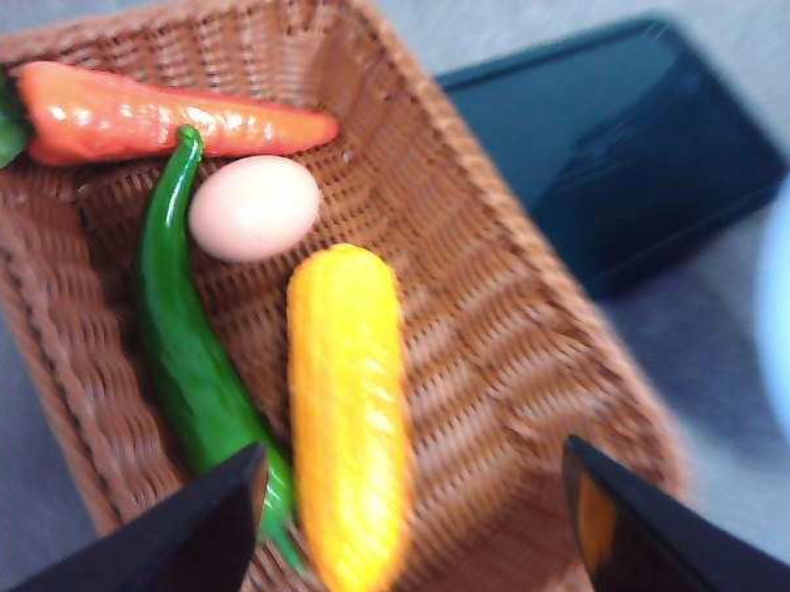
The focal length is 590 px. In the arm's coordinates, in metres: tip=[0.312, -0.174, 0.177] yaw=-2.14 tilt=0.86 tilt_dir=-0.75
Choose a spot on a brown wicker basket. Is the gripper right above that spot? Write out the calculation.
Brown wicker basket: at (510, 340)
Going straight down, the gripper lands at: (363, 527)
Offset right in the image ≈ 0.067 m
Offset up in the image ≈ 0.084 m
Image right, in the arm's axes = (cos(yaw), sin(yaw)) = (cos(-2.14), sin(-2.14)) = (-0.539, -0.842)
Image up, in the arm's axes = (-sin(yaw), cos(yaw)) = (0.842, -0.539)
Move = offset right × image right + offset up × image up = 0.067 × (-0.539, -0.842) + 0.084 × (0.842, -0.539) = (0.035, -0.102) m
Target = tip + move = (0.312, -0.174) + (0.035, -0.102) = (0.347, -0.276) m
Distance to move = √(0.035² + (-0.102)²) = 0.108 m
Lined up (within 0.02 m)? 0.108 ≥ 0.02, so no
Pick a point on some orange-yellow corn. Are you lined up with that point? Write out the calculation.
Orange-yellow corn: at (348, 415)
Going straight down, the gripper lands at: (363, 527)
Offset right in the image ≈ -0.008 m
Offset up in the image ≈ 0.039 m
Image right, in the arm's axes = (cos(yaw), sin(yaw)) = (cos(-2.14), sin(-2.14)) = (-0.539, -0.842)
Image up, in the arm's axes = (-sin(yaw), cos(yaw)) = (0.842, -0.539)
Move = offset right × image right + offset up × image up = -0.008 × (-0.539, -0.842) + 0.039 × (0.842, -0.539) = (0.037, -0.014) m
Target = tip + move = (0.312, -0.174) + (0.037, -0.014) = (0.349, -0.188) m
Distance to move = √(0.037² + (-0.014)²) = 0.040 m
Lined up (within 0.02 m)? 0.040 ≥ 0.02, so no
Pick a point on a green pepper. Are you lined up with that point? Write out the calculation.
Green pepper: at (180, 340)
Going straight down, the gripper lands at: (363, 527)
Offset right in the image ≈ -0.074 m
Offset up in the image ≈ 0.068 m
Image right, in the arm's axes = (cos(yaw), sin(yaw)) = (cos(-2.14), sin(-2.14)) = (-0.539, -0.842)
Image up, in the arm's axes = (-sin(yaw), cos(yaw)) = (0.842, -0.539)
Move = offset right × image right + offset up × image up = -0.074 × (-0.539, -0.842) + 0.068 × (0.842, -0.539) = (0.097, 0.026) m
Target = tip + move = (0.312, -0.174) + (0.097, 0.026) = (0.409, -0.148) m
Distance to move = √(0.097² + 0.026²) = 0.100 m
Lined up (within 0.02 m)? 0.100 ≥ 0.02, so no
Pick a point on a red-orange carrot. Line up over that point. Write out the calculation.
Red-orange carrot: at (159, 116)
Going straight down, the gripper lands at: (363, 527)
Offset right in the image ≈ -0.095 m
Offset up in the image ≈ 0.159 m
Image right, in the arm's axes = (cos(yaw), sin(yaw)) = (cos(-2.14), sin(-2.14)) = (-0.539, -0.842)
Image up, in the arm's axes = (-sin(yaw), cos(yaw)) = (0.842, -0.539)
Move = offset right × image right + offset up × image up = -0.095 × (-0.539, -0.842) + 0.159 × (0.842, -0.539) = (0.185, -0.006) m
Target = tip + move = (0.312, -0.174) + (0.185, -0.006) = (0.497, -0.180) m
Distance to move = √(0.185² + (-0.006)²) = 0.185 m
Lined up already (within 0.02 m)? 0.185 ≥ 0.02, so no
